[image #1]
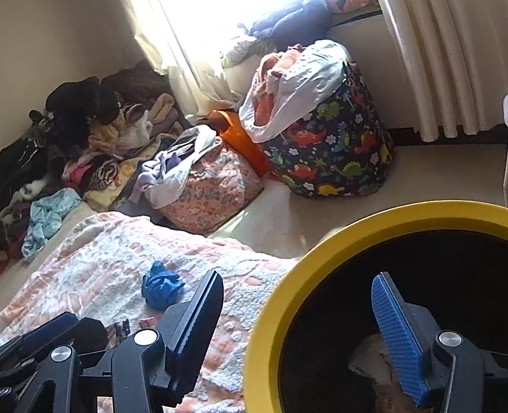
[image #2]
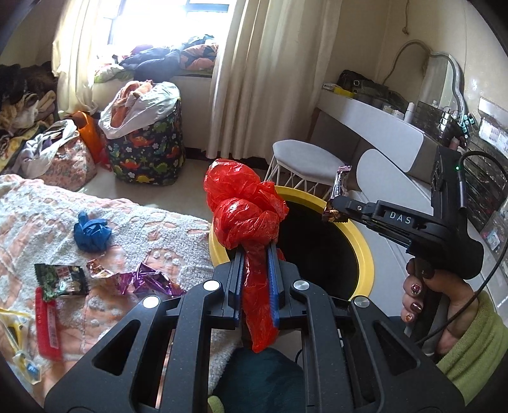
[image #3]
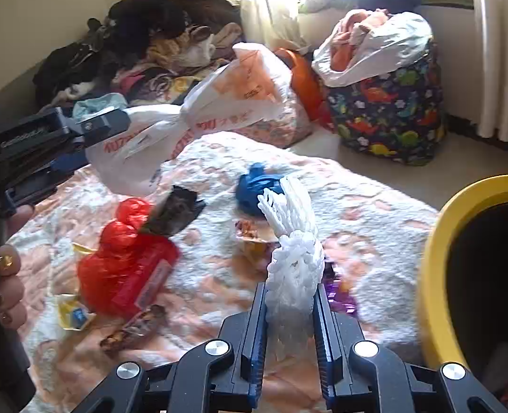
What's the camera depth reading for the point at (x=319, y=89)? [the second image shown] Roughly 1053 millimetres.
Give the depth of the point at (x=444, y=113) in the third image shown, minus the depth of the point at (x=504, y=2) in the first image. 464 millimetres.
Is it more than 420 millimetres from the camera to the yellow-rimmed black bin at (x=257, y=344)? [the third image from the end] Nope.
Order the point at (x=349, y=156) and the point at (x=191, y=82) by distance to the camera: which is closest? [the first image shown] The point at (x=349, y=156).
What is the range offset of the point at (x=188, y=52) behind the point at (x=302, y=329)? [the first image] Roughly 1289 millimetres.
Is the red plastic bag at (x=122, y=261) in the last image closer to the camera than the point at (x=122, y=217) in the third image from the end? Yep.
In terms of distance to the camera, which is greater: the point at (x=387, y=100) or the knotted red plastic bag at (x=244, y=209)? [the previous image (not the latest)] The point at (x=387, y=100).
